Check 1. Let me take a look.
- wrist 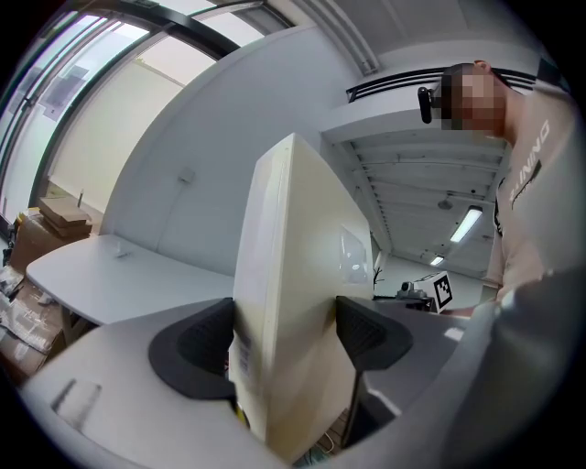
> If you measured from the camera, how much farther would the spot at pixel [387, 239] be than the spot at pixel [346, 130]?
100.9 inches, approximately.
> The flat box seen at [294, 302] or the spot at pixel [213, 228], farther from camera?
I think the spot at pixel [213, 228].
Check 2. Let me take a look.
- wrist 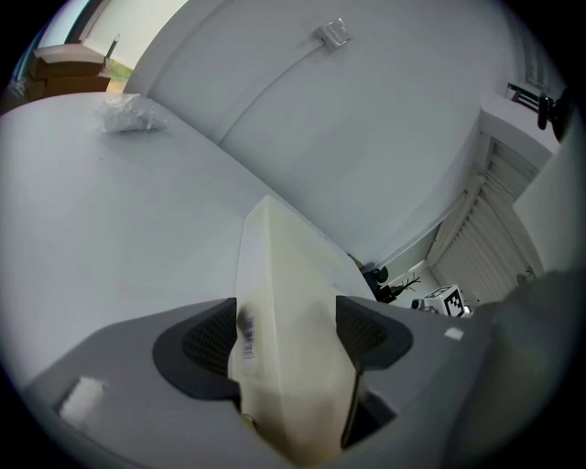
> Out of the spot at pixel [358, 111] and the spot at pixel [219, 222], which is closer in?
The closer one is the spot at pixel [219, 222].
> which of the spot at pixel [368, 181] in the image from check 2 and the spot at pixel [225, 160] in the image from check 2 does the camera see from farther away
I'd go with the spot at pixel [368, 181] in the image from check 2.
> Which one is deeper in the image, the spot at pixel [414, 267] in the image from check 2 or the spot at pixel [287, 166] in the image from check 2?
The spot at pixel [414, 267] in the image from check 2, by depth.
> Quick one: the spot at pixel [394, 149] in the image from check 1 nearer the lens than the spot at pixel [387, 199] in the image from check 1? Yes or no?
yes
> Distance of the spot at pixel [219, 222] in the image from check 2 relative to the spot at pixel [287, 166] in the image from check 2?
They're about 15.3 inches apart.
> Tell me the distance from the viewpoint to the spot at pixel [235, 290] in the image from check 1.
Close to 3.2 inches.
